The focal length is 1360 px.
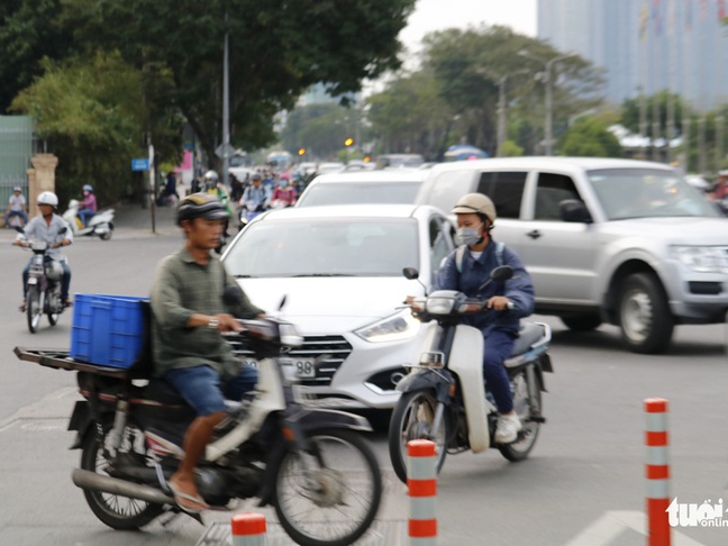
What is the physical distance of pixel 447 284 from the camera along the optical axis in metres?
8.04

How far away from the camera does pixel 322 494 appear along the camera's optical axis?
594cm

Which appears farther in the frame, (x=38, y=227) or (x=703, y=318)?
(x=38, y=227)

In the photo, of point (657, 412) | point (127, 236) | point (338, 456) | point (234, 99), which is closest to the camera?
point (657, 412)

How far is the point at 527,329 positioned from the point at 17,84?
49.9 m

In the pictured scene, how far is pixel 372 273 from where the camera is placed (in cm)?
1012

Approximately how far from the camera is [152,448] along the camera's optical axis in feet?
20.8

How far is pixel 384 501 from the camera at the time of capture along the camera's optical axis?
7066mm

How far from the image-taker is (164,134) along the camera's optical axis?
55.1m

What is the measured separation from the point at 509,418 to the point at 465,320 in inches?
24.0

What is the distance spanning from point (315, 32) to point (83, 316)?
4166cm

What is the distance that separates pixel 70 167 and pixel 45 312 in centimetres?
2829

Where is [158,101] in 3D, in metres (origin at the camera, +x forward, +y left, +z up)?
(52.92, 7.94, 6.64)

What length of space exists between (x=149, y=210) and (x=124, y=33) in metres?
6.68

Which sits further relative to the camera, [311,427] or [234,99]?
[234,99]

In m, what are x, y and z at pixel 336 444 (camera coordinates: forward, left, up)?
(5.99, 0.12, -0.75)

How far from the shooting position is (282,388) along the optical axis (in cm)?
607

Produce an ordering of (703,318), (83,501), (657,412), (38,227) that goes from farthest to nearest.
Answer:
(38,227) → (703,318) → (83,501) → (657,412)

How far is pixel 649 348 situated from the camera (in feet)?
43.4

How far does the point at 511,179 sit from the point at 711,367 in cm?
349

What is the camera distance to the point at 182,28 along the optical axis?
48435 millimetres

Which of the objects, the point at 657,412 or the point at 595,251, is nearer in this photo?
the point at 657,412

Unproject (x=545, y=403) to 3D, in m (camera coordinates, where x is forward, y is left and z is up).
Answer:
(10.50, -1.40, -1.01)
